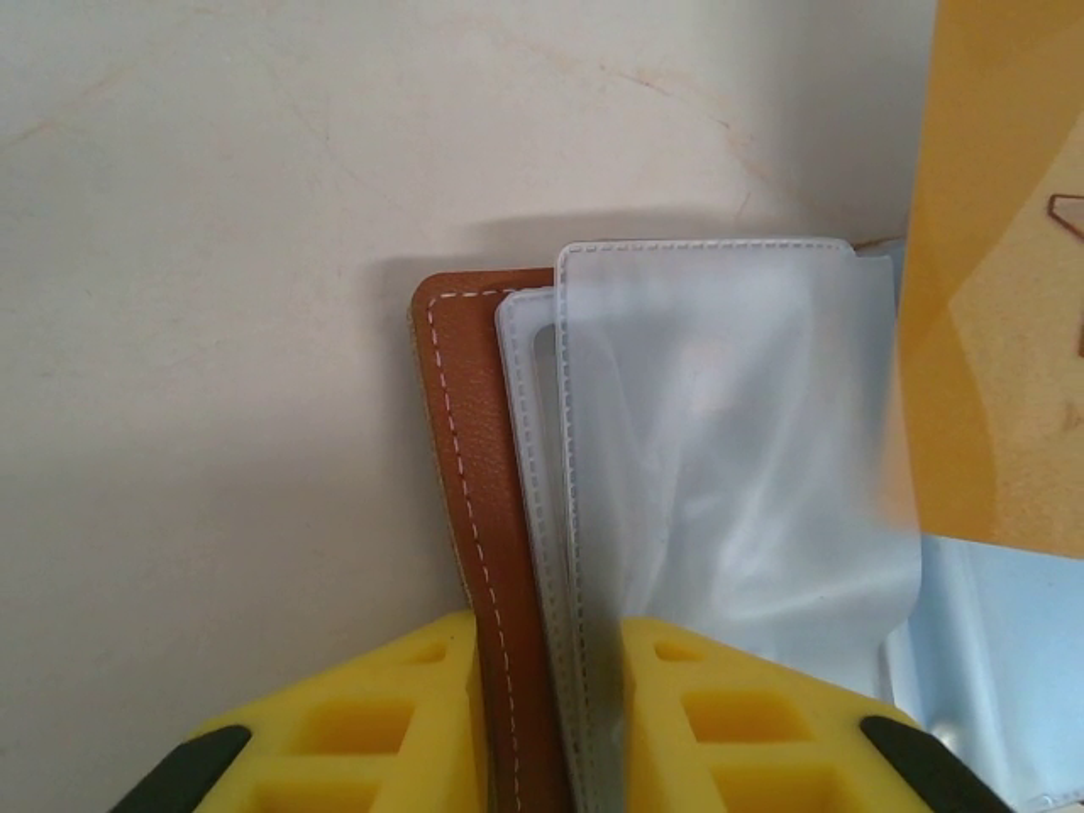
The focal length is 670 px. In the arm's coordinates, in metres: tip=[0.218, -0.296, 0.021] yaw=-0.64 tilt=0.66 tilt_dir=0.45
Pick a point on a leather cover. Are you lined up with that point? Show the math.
Leather cover: pixel (475, 492)
Going straight down, the gripper lands at: (553, 653)
Gap right in the picture: about -0.012 m
Gap up in the picture: about 0.022 m
Picture right, in the arm's axes = (cos(yaw), sin(yaw)) = (cos(-0.64), sin(-0.64)) = (0.802, -0.597)
Picture up, in the arm's axes = (-sin(yaw), cos(yaw)) = (0.597, 0.802)
Move = gap right * picture right + gap up * picture up = -0.012 * (0.802, -0.597) + 0.022 * (0.597, 0.802) = (0.004, 0.025) m
Target = tip + move = (0.218, -0.296) + (0.004, 0.025) = (0.222, -0.271) m
Distance to move = sqrt(0.004^2 + 0.025^2) = 0.025 m
Lined up (within 0.02 m)? 0.025 >= 0.02, so no
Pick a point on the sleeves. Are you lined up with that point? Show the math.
Sleeves: pixel (712, 441)
Going straight down, the gripper lands at: (553, 653)
Gap right in the picture: about 0.022 m
Gap up in the picture: about 0.029 m
Picture right, in the arm's axes = (cos(yaw), sin(yaw)) = (cos(-0.64), sin(-0.64)) = (0.802, -0.597)
Picture up, in the arm's axes = (-sin(yaw), cos(yaw)) = (0.597, 0.802)
Move = gap right * picture right + gap up * picture up = 0.022 * (0.802, -0.597) + 0.029 * (0.597, 0.802) = (0.035, 0.010) m
Target = tip + move = (0.218, -0.296) + (0.035, 0.010) = (0.253, -0.286) m
Distance to move = sqrt(0.035^2 + 0.010^2) = 0.036 m
Lined up (within 0.02 m)? 0.036 >= 0.02, so no
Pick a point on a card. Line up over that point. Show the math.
Card: pixel (1001, 287)
Going straight down, the gripper lands at: (553, 653)
Gap right in the picture: about 0.054 m
Gap up in the picture: about 0.049 m
Picture right, in the arm's axes = (cos(yaw), sin(yaw)) = (cos(-0.64), sin(-0.64)) = (0.802, -0.597)
Picture up, in the arm's axes = (-sin(yaw), cos(yaw)) = (0.597, 0.802)
Move = gap right * picture right + gap up * picture up = 0.054 * (0.802, -0.597) + 0.049 * (0.597, 0.802) = (0.073, 0.007) m
Target = tip + move = (0.218, -0.296) + (0.073, 0.007) = (0.291, -0.289) m
Distance to move = sqrt(0.073^2 + 0.007^2) = 0.073 m
Lined up to begin with (within 0.02 m)? 0.073 >= 0.02, so no
